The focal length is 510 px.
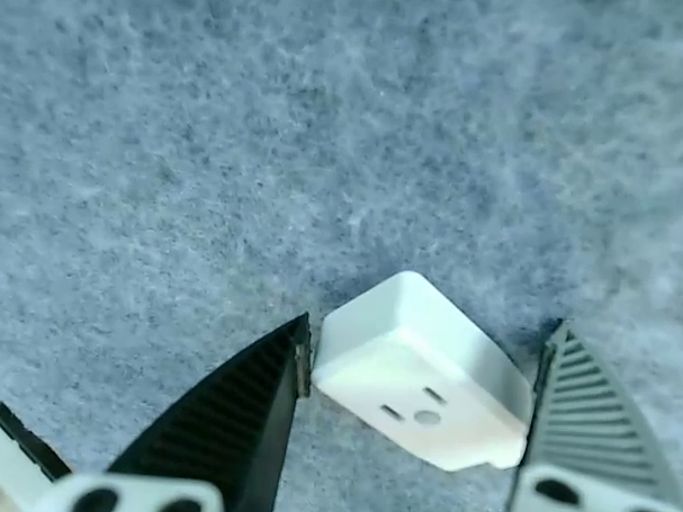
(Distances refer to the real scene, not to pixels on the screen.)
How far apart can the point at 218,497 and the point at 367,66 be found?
0.075 metres

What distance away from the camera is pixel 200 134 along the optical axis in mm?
111

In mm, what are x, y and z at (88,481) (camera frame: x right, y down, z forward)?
(-37, 33, 74)

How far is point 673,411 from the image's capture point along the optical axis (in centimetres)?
10.6

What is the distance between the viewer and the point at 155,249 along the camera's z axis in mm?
133

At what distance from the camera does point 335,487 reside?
0.533 ft

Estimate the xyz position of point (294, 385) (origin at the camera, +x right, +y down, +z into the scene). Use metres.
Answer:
(-0.011, 0.030, 0.118)

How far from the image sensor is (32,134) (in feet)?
0.417

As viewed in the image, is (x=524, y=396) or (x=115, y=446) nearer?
(x=524, y=396)

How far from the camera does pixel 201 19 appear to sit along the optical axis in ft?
0.322

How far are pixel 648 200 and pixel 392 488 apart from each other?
110 millimetres

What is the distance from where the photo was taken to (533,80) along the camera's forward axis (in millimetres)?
84

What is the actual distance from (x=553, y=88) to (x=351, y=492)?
0.433 feet

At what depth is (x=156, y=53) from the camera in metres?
0.105

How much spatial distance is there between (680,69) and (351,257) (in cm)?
6.8

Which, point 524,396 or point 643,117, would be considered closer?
point 643,117

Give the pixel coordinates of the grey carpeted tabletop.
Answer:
(260, 124)

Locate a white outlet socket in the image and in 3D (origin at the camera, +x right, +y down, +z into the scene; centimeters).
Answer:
(425, 371), at (1.7, 2.3, 10.2)
